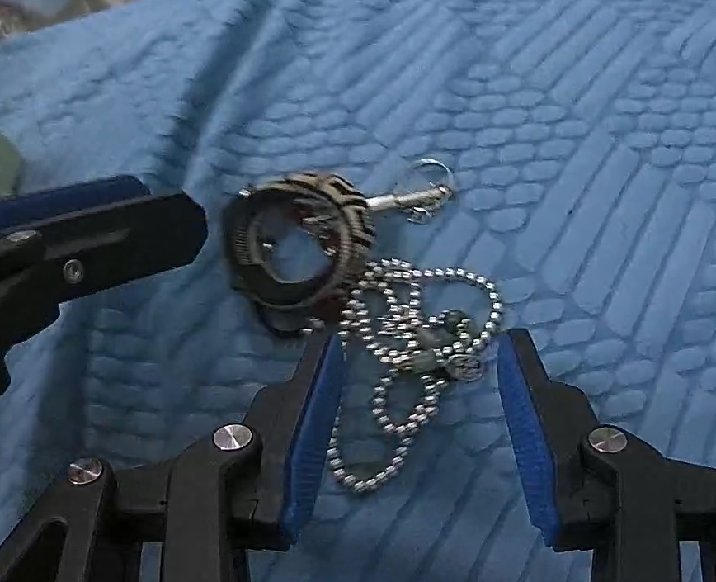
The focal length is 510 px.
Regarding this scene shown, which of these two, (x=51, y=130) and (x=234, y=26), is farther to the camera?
(x=51, y=130)

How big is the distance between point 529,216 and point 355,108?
0.08 m

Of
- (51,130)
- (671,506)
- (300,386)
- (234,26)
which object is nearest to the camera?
(671,506)

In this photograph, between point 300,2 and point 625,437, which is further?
point 300,2

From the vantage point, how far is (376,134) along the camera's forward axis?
183mm

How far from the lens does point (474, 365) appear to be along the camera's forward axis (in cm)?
14.6

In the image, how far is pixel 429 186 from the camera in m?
0.17

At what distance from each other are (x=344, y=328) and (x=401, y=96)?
95 millimetres

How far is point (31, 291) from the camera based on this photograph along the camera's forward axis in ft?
0.26

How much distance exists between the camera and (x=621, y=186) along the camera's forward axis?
15.6 cm

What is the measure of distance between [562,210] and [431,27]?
0.10 meters

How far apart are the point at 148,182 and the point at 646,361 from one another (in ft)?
0.61

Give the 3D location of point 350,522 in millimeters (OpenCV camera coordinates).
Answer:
(-4, 69, 139)

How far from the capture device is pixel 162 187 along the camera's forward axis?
18.8cm

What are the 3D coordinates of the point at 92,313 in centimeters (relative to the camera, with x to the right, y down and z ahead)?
(-10.1, 1.2, 17.5)

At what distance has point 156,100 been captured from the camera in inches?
8.69

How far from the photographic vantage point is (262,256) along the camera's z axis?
0.561ft

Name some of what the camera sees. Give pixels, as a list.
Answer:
- limp ball chain [412,363]
